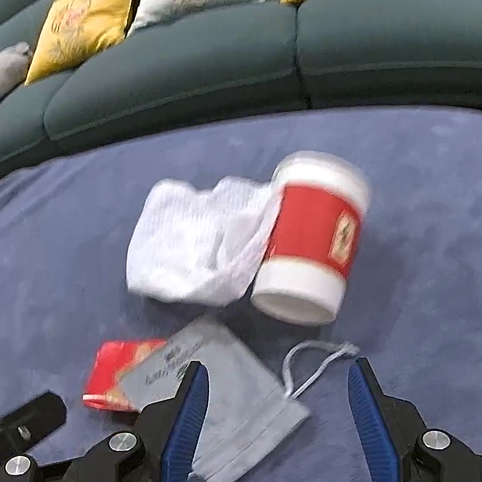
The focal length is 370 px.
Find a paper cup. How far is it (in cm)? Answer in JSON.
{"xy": [315, 241], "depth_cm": 19.7}
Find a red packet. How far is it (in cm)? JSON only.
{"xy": [116, 374], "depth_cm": 21.7}
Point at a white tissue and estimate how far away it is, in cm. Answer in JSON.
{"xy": [199, 243], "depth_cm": 25.2}
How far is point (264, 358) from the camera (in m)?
0.221
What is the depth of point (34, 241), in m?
0.345
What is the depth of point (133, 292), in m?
0.247
